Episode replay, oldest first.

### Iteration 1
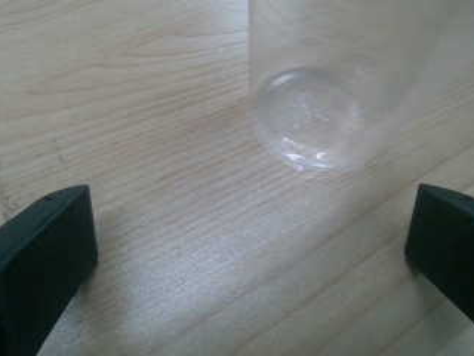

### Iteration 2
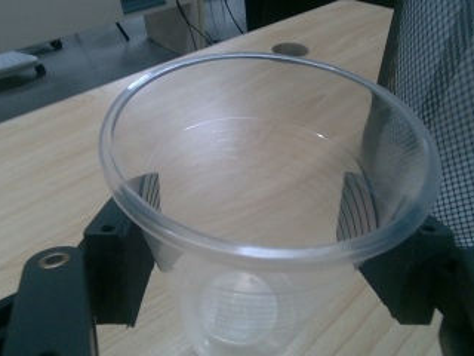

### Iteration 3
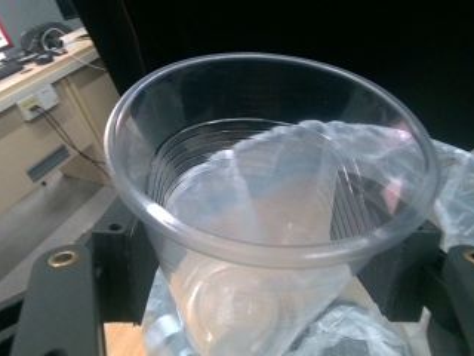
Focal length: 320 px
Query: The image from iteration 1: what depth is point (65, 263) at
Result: 6.9 centimeters.
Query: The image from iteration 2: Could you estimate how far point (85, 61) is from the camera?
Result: The camera is 176.7 centimeters from point (85, 61).
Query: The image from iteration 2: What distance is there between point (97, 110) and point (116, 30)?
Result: It's about 210.5 centimeters.
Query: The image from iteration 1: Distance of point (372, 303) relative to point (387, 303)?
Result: It's about 0.4 centimeters.
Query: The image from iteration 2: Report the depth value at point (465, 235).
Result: It's roughly 19.1 centimeters from the lens.
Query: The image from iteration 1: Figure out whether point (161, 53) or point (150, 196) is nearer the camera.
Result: The closer one is point (150, 196).
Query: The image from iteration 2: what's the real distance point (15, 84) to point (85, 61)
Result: My estimate is 38.0 centimeters.
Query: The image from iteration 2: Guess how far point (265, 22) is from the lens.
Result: Close to 142.0 centimeters.
